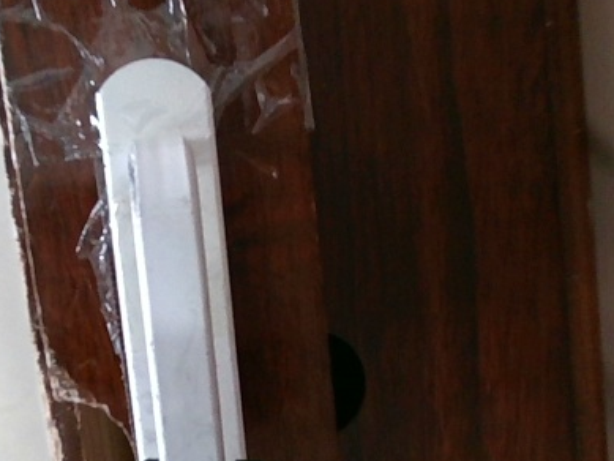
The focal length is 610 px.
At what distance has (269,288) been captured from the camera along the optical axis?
175 mm

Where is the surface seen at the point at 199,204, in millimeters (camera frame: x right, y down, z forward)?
(-25, -6, 142)

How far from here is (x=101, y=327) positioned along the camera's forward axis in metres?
0.165

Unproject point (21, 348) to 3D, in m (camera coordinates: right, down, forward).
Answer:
(-0.104, 0.043, 0.211)

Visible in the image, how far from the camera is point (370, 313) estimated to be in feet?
0.751

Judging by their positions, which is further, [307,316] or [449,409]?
[449,409]

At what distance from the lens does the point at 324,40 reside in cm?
22.1

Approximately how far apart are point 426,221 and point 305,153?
0.076 meters

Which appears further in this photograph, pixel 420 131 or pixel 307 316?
pixel 420 131

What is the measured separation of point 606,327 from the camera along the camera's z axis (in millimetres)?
247

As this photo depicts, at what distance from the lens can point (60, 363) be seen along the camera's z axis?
0.165m

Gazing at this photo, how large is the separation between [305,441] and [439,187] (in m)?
0.107

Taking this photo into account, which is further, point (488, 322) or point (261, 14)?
point (488, 322)

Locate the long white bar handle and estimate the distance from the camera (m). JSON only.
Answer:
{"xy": [179, 275], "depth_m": 0.134}

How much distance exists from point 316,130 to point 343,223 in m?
0.035

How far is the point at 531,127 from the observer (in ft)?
0.791

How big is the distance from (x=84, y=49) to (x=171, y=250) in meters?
0.063

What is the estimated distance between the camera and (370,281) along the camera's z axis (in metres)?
0.229
